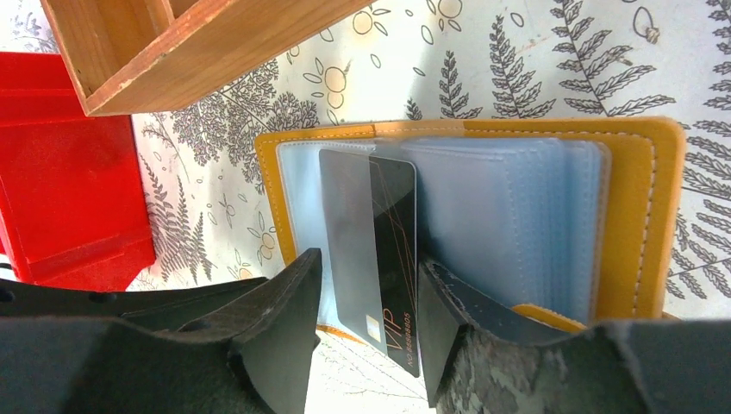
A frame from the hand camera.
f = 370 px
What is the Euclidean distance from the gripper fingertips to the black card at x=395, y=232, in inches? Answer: 1 inch
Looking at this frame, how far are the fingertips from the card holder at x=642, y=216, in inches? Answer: 4 inches
